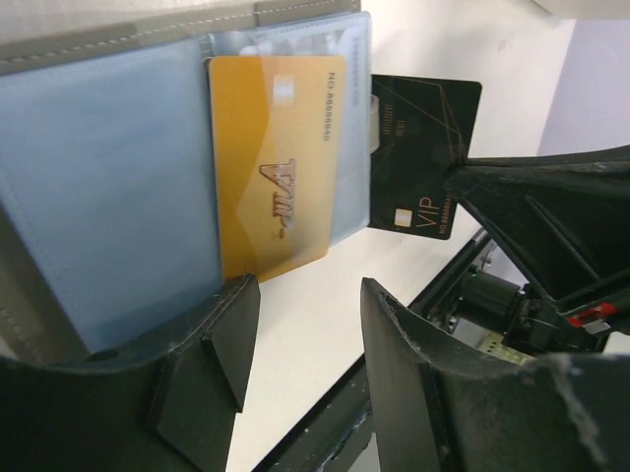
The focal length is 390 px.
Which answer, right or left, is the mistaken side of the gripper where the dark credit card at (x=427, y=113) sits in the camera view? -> left
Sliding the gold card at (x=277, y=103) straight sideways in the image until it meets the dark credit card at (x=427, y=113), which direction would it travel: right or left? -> right
